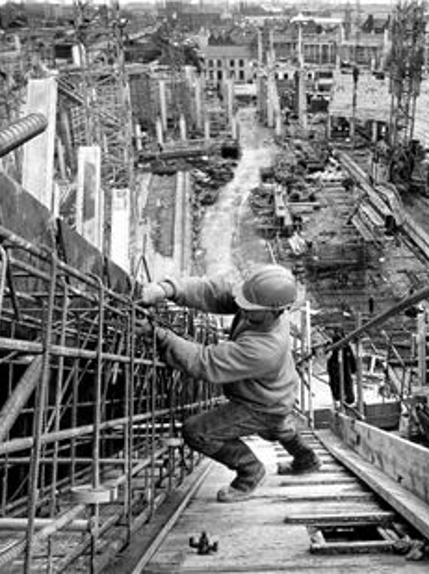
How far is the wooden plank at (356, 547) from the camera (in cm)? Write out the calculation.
Edges: (309, 549), (393, 545)
Actual size ≈ 32.2 cm
Apparent size = √((393 − 309)² + (549 − 545)²) = 84 px
Focal length ≈ 680 px
Distance = focal length × actual size ÷ apparent size = 680 × 32.2 ÷ 84 = 260.7 cm
